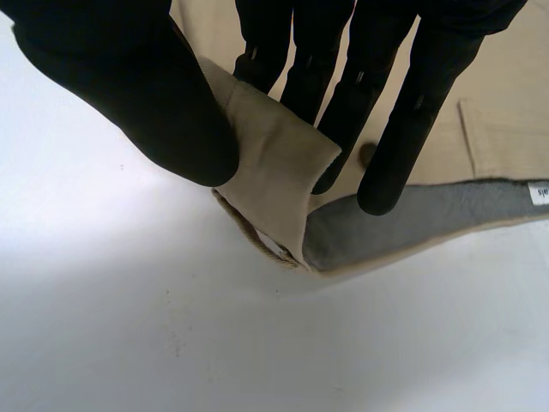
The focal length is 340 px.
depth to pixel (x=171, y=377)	203 millimetres
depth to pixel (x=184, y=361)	206 millimetres
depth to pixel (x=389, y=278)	228 millimetres
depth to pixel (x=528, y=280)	231 millimetres
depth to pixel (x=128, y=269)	218 millimetres
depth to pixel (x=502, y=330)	222 millimetres
